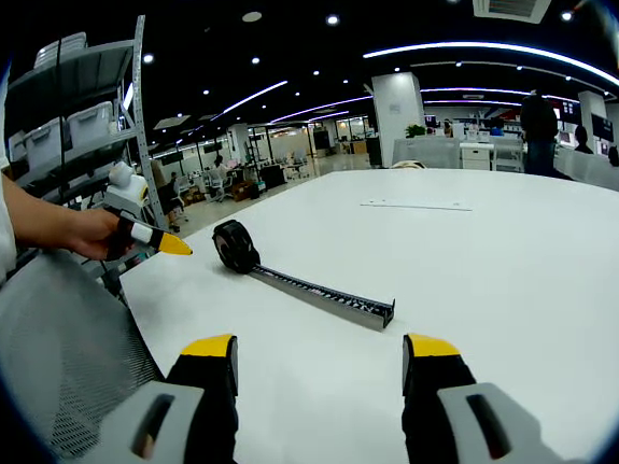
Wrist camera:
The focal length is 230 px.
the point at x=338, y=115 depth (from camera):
5.321 meters
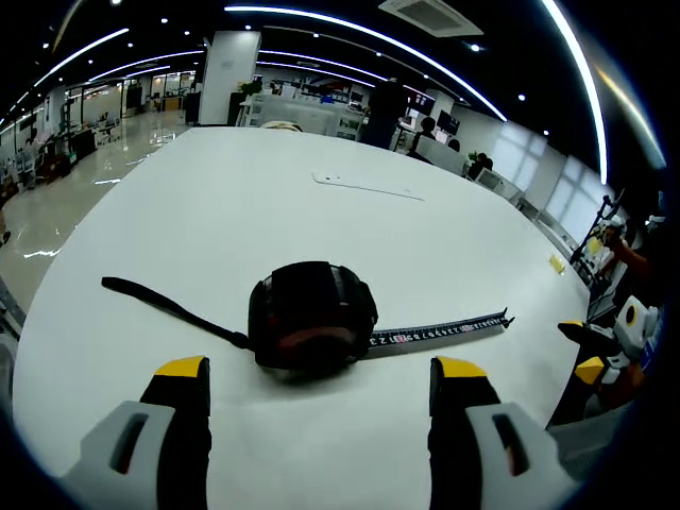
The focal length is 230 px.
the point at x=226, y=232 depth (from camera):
0.265 meters
